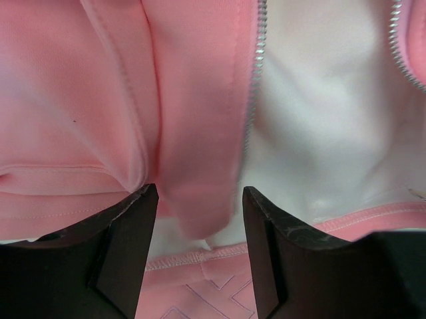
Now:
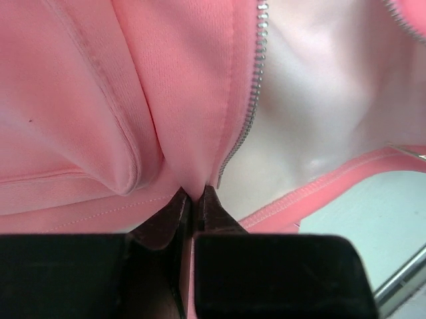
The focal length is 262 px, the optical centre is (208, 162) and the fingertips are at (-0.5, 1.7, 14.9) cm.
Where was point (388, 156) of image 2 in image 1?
[415, 211]
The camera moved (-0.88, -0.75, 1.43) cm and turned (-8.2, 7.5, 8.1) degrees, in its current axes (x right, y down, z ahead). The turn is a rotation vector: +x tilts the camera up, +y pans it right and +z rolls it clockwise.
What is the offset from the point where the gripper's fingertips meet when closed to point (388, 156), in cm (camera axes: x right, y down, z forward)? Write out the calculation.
In image 1: (415, 211)
Lens distortion: small
With the camera's turn undone = (415, 211) rotated by (8.2, -7.5, -8.1) degrees = (365, 146)
Disparity in x = 365 − 388 = -23 px
Pixels from centre = 365 − 208 = 157 px
Depth = (focal length × move right − pixels from centre × move ahead) ÷ disparity = (262 × (-0.88) − 157 × 1.43) ÷ (-23) = (-230.56 − 224.51) ÷ (-23) = -455.07 ÷ (-23) = 19.8 cm
Right of the camera ≈ 13.8 cm
Down from the camera ≈ -0.4 cm
From the fingertips = (right, down, depth) − fingertips = (13.8, -0.4, 19.8) − (-0.5, 1.7, 14.9) = (14.3, -2.1, 4.9) cm
If I closed now, would that point be between the fingertips? no
